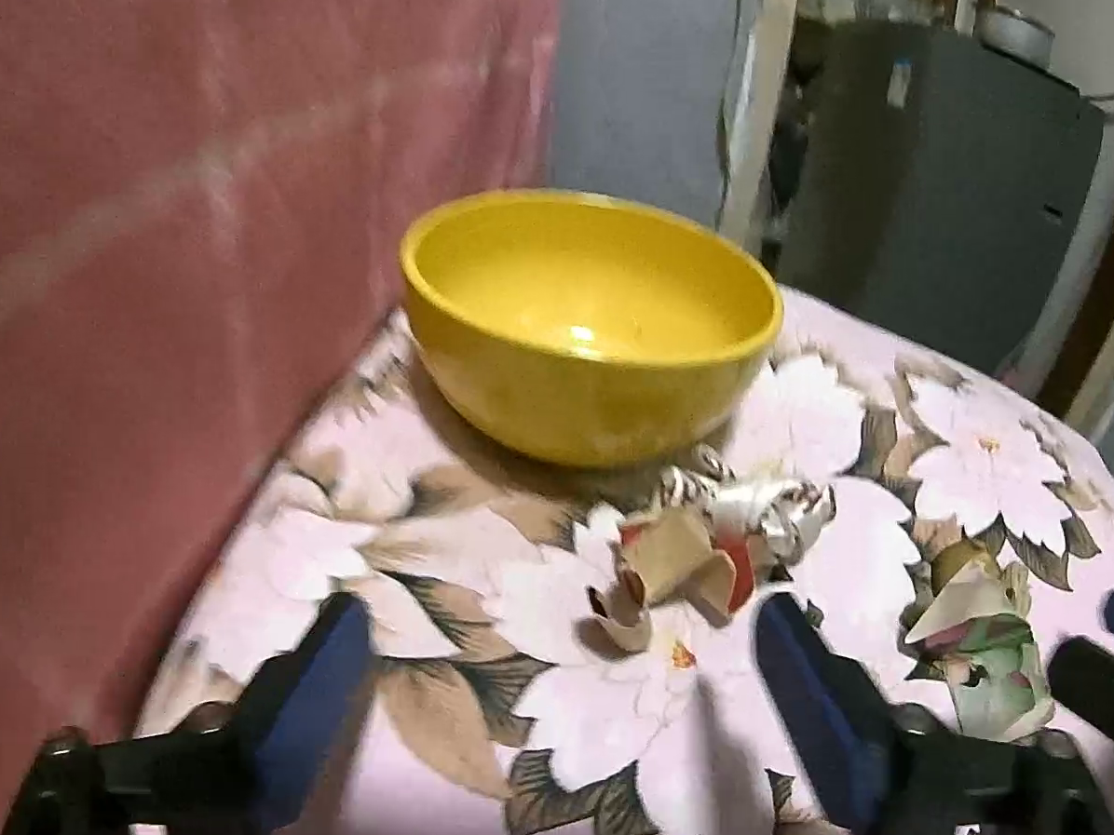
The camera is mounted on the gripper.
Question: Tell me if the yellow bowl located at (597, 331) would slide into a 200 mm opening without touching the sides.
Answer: yes

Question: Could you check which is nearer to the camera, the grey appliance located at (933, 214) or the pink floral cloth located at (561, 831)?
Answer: the pink floral cloth

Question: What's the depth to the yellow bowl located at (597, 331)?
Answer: 259 mm

